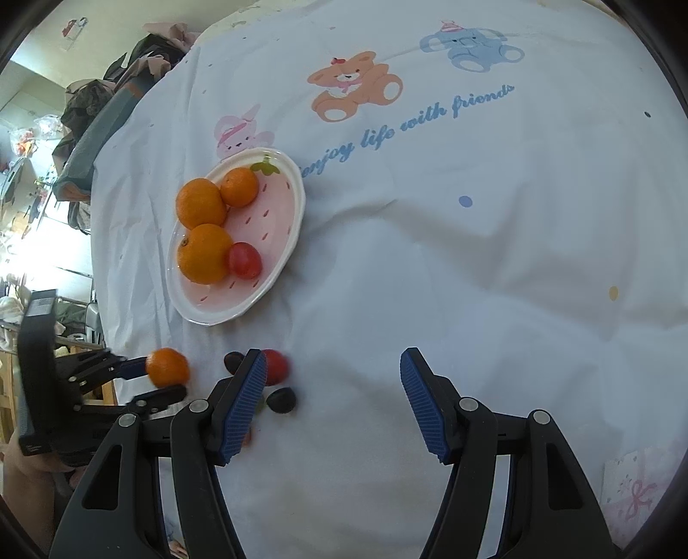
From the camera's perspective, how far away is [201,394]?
0.764 feet

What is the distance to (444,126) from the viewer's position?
0.606ft

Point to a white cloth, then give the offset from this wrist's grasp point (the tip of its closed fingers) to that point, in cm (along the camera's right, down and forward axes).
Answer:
(430, 257), offset (6.5, -5.6, 4.5)

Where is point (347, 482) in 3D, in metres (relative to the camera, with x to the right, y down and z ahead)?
(0.010, 0.143, 0.154)

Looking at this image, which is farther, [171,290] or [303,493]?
[171,290]

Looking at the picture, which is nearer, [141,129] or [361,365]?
[361,365]

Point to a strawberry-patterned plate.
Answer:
(283, 240)

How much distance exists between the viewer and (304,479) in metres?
0.168

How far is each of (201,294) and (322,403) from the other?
177mm

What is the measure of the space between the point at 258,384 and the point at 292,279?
0.131 metres

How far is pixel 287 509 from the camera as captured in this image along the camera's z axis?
161 millimetres

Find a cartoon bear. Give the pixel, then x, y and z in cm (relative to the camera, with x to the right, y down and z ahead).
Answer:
(354, 86), at (2.3, -22.5, 23.6)

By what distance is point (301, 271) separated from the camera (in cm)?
21.9

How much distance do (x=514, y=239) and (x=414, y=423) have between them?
0.139m

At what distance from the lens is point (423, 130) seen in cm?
19.3

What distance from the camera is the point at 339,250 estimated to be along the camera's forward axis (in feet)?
0.677

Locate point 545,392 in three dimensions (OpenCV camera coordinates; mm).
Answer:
(133, 66, 116)

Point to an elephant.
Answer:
(471, 47)

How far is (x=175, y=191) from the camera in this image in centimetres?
33.1

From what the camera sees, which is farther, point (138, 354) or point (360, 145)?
point (138, 354)

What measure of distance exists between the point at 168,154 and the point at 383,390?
491mm
